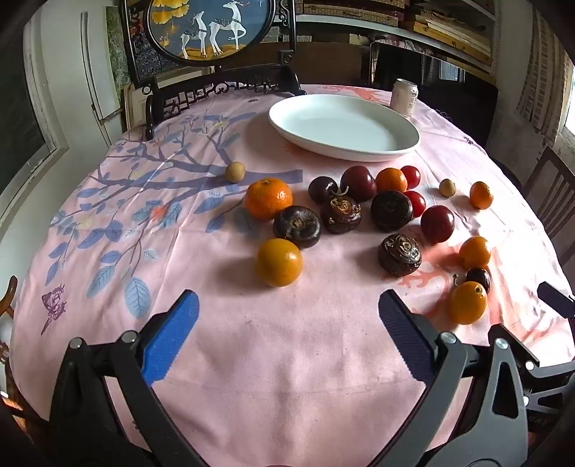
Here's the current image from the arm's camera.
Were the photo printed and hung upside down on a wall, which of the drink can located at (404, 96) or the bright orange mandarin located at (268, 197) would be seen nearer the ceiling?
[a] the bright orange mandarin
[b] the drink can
a
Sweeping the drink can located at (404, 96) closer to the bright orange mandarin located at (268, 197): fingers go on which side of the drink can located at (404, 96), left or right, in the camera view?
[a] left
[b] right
b
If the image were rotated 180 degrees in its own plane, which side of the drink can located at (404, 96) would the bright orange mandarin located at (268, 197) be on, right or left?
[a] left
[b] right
b
